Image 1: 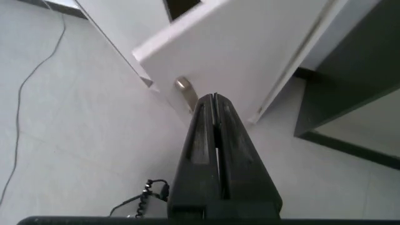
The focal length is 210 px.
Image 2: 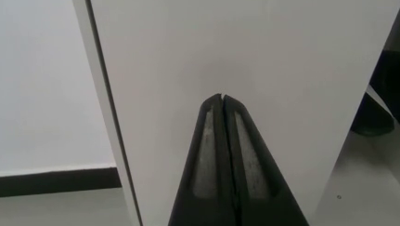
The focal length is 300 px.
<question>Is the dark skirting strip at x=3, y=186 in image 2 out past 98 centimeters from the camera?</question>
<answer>no</answer>
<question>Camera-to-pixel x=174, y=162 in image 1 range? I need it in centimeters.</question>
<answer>89.1 centimeters</answer>
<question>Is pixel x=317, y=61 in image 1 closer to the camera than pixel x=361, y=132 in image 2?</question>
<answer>no</answer>
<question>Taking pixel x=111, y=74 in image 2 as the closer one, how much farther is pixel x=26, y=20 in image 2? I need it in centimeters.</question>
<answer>25.4 centimeters</answer>
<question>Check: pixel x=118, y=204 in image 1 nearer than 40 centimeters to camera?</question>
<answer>no</answer>
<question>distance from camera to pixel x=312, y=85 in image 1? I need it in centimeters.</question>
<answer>87.8 centimeters</answer>
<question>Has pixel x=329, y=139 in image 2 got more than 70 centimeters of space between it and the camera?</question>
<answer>no</answer>
